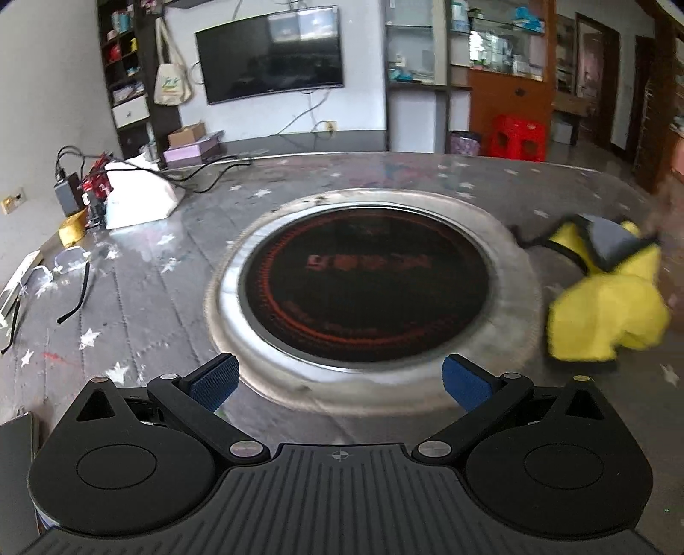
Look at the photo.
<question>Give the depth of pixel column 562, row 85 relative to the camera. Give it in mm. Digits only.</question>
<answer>3208</answer>
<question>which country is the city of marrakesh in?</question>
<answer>morocco</answer>
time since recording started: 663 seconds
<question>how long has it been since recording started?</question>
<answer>663 seconds</answer>
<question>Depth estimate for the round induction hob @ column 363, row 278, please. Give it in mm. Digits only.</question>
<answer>286</answer>
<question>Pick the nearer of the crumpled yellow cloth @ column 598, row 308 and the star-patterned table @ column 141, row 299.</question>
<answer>crumpled yellow cloth</answer>
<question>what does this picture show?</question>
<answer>a black gripper is in front of a round black cooktop on a grey table, with a living area behind it.</answer>
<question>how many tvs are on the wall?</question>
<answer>just one</answer>
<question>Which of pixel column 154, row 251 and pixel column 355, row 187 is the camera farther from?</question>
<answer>pixel column 355, row 187</answer>
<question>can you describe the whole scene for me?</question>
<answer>a grey table with white stars holds a round black hob with a silvery rim, with a yellow and black fabric item to the right and some glasses and cables to the left. behind it is a room with a wall-mounted tv, shelves and a red plastic stool. the gripper's two dark jaws with blue pads show along the bottom.</answer>
